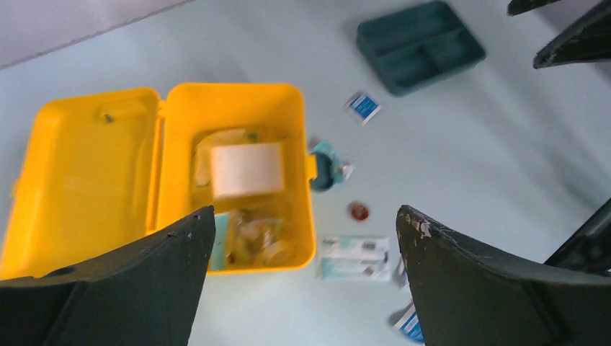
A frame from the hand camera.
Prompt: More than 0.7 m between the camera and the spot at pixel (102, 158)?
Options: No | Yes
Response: No

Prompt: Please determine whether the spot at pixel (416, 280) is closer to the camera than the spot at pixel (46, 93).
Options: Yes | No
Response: Yes

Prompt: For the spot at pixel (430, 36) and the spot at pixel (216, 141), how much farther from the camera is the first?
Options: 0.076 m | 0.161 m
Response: 0.161 m

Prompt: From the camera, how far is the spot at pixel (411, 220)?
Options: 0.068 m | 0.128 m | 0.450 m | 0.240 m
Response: 0.128 m

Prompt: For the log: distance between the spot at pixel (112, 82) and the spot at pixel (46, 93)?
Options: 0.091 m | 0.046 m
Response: 0.091 m

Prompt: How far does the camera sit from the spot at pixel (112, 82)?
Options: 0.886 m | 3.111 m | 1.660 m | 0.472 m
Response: 0.472 m

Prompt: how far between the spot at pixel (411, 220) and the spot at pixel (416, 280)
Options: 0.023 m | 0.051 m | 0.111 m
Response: 0.023 m

